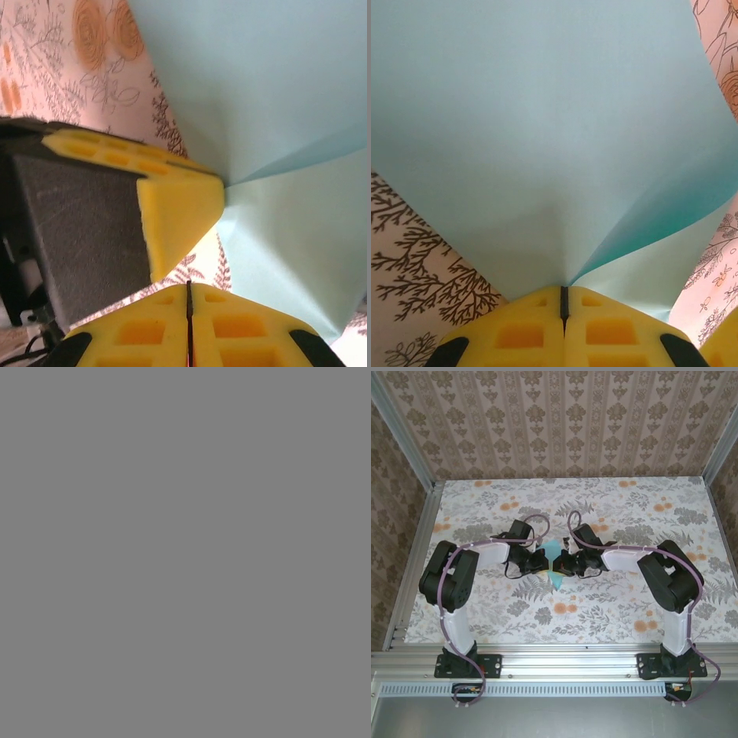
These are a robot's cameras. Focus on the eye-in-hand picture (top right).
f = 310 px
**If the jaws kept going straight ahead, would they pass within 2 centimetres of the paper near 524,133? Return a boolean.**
False

